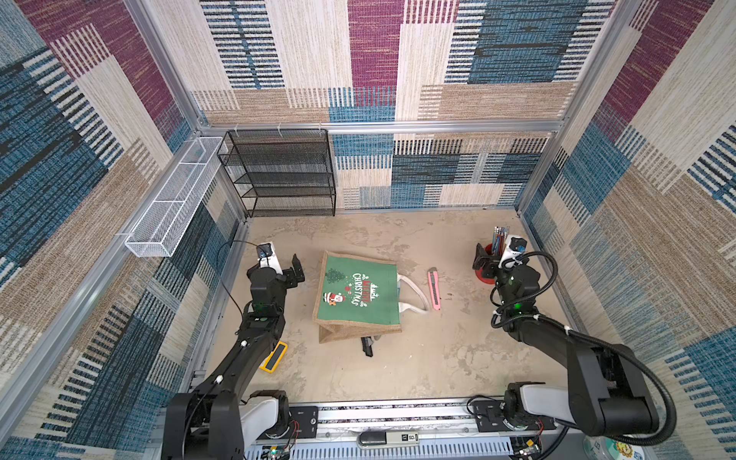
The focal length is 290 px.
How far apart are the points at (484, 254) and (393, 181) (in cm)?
51.6
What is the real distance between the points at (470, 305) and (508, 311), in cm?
26.6
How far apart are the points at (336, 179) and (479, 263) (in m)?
0.634
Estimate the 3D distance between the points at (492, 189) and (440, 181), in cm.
22.8
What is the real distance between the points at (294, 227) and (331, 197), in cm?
25.1
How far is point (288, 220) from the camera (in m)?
1.194
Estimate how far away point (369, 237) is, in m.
1.139
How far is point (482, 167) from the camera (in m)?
1.122
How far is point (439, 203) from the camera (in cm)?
126.1
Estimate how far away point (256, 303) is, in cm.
64.3
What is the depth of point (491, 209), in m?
1.258
